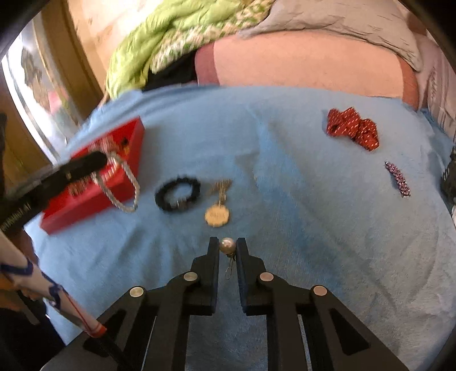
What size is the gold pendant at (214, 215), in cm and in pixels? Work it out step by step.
Physical size ≈ 2.5 cm
Edges: (205, 215), (229, 215)
Apparent size = 229 − 205 = 24 px
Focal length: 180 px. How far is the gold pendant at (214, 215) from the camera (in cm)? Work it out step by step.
Distance from the camera = focal length × physical size / apparent size = 180 × 2.5 / 24 = 18.8 cm
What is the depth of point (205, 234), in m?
0.17
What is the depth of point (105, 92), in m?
0.62
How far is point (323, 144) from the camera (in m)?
0.21
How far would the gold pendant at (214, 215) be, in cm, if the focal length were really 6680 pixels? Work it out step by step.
Distance from the camera = focal length × physical size / apparent size = 6680 × 2.5 / 24 = 695.8 cm
